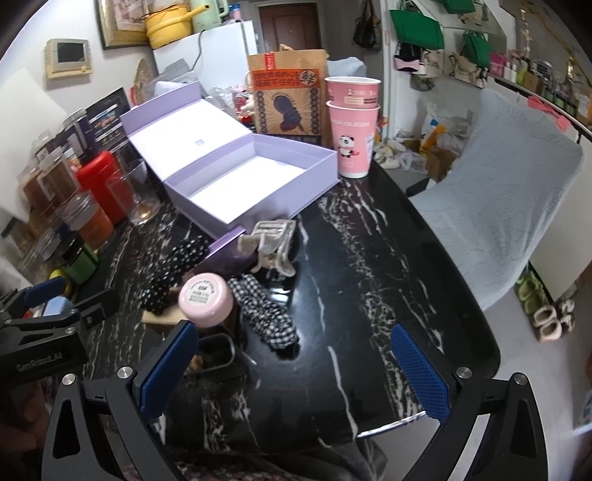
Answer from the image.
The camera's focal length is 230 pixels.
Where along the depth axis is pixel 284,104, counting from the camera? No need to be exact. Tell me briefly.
Close to 42 centimetres.
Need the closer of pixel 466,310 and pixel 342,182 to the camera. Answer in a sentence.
Pixel 466,310 is nearer the lens.
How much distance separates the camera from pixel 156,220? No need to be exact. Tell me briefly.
40 centimetres from the camera.
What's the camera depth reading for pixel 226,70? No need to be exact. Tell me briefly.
Around 91 centimetres.
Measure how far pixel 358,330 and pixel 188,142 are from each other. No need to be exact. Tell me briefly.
Just about 47 centimetres.
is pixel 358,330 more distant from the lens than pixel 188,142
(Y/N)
N
